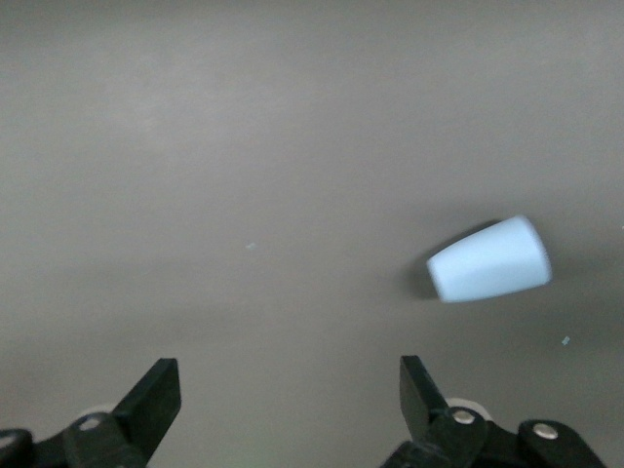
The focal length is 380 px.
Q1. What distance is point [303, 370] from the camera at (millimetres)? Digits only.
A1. 511

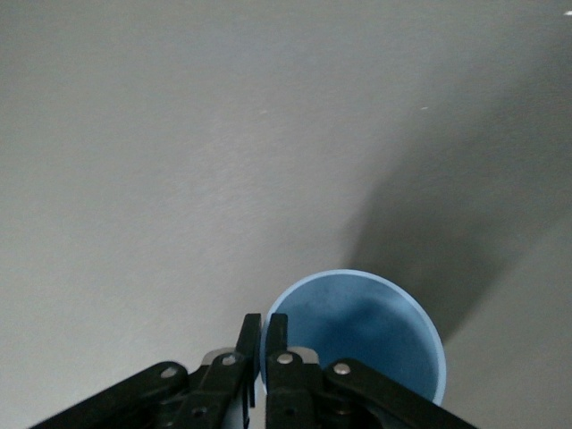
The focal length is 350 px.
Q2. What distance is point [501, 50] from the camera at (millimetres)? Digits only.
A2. 155

